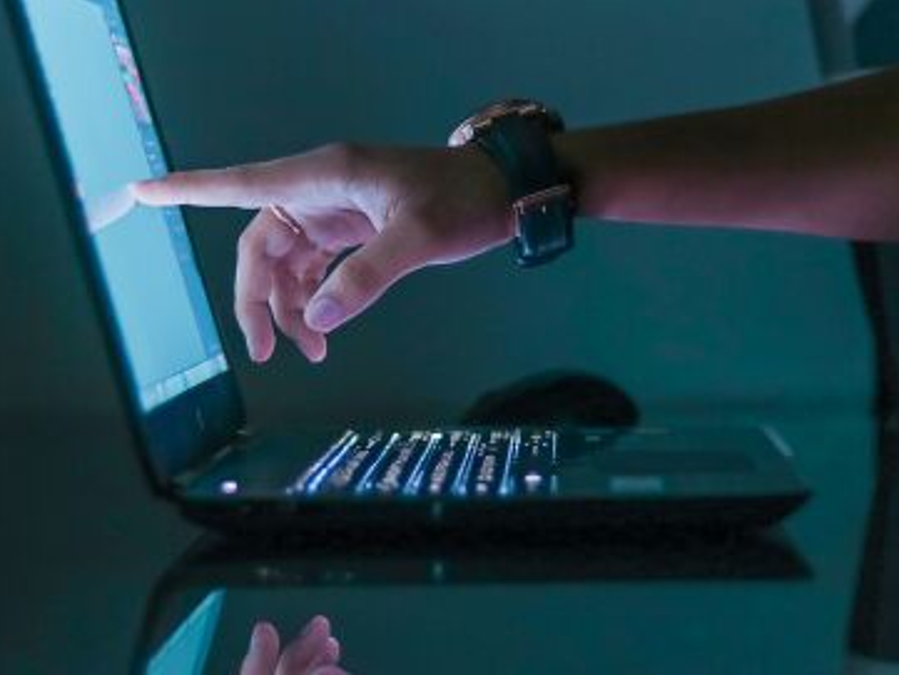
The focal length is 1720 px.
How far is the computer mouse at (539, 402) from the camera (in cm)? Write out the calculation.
Edge pixels: (464, 410), (639, 412)
Physical size ≈ 13.7 cm
Apparent size = √((639 − 464)² + (412 − 410)²) = 175 px
Distance from the camera = focal length × physical size / apparent size = 1720 × 13.7 / 175 = 134.7 cm
